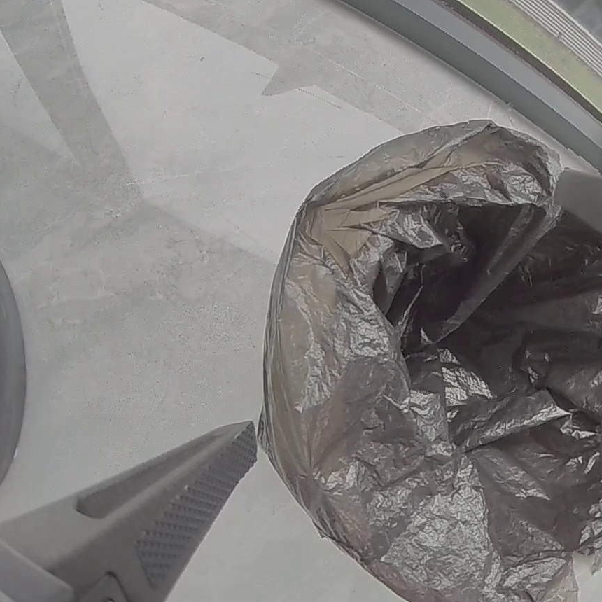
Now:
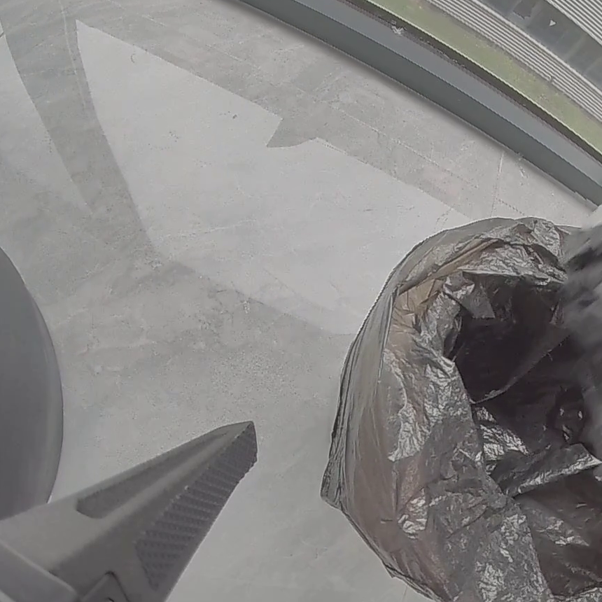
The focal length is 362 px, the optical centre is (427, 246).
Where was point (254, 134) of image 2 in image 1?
[223, 76]
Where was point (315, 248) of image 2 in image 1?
[279, 197]
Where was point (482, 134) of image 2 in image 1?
[470, 81]
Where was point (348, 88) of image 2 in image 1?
[325, 29]
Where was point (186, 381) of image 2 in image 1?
[143, 334]
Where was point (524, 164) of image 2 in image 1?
[514, 115]
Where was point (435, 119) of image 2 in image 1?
[419, 63]
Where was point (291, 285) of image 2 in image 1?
[252, 235]
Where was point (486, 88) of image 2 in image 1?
[476, 32]
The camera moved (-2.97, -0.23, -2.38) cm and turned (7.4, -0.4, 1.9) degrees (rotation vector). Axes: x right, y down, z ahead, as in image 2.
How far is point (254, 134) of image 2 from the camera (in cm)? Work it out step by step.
Match in image 1: (223, 76)
Lens distortion: too large to triangulate
Depth ≈ 40.3 cm
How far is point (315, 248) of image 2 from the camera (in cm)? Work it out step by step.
Match in image 1: (279, 197)
Lens distortion: too large to triangulate
Depth ≈ 38.7 cm
